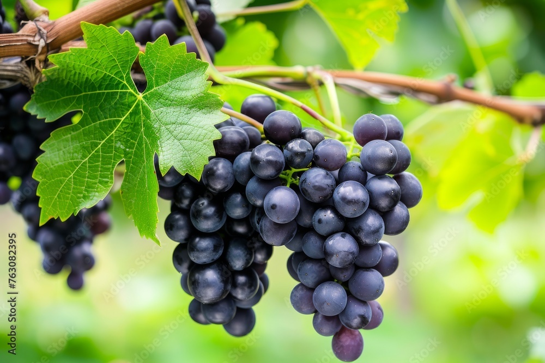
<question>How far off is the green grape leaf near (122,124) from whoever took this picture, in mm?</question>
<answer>268 mm</answer>
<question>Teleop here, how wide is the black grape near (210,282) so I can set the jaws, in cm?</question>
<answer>2.0 cm</answer>
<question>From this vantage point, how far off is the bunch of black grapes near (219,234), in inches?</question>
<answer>10.8 in</answer>
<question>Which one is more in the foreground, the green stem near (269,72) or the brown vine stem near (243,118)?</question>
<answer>The brown vine stem</answer>
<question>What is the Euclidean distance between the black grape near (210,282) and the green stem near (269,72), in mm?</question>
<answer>136 mm</answer>
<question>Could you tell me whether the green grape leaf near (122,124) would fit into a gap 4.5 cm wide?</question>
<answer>Nope</answer>
